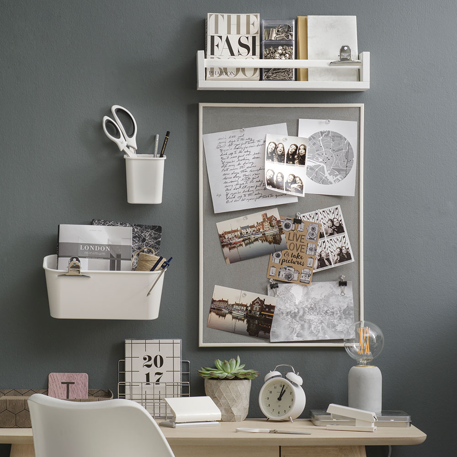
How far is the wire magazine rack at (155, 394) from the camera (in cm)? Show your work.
Opposite edges: (117, 389), (190, 389)
Physical size ≈ 17.4 cm
Size in the image = 190 − 117 = 73 px
Focal length ≈ 1330 px
Distance from the camera = focal length × physical size / size in the image = 1330 × 17.4 / 73 = 317.0 cm
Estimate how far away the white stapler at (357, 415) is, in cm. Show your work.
Opposite edges: (326, 411), (376, 415)
Physical size ≈ 11.3 cm
Size in the image = √((376 − 326)² + (415 − 411)²) = 50 px
Distance from the camera = focal length × physical size / size in the image = 1330 × 11.3 / 50 = 300.6 cm
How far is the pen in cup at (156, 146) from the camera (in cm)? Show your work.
Opposite edges: (157, 134), (155, 157)
Physical size ≈ 5.6 cm
Size in the image = √((157 − 155)² + (157 − 134)²) = 23 px
Distance from the camera = focal length × physical size / size in the image = 1330 × 5.6 / 23 = 323.8 cm
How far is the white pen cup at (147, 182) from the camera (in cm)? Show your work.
Opposite edges: (144, 154), (144, 204)
Physical size ≈ 11.9 cm
Size in the image = 204 − 154 = 50 px
Distance from the camera = focal length × physical size / size in the image = 1330 × 11.9 / 50 = 316.5 cm
